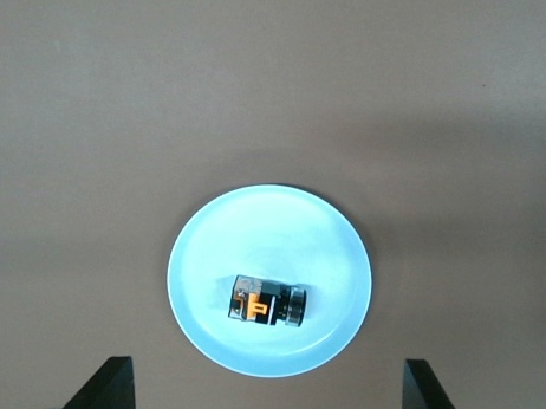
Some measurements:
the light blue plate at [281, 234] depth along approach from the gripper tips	26 cm
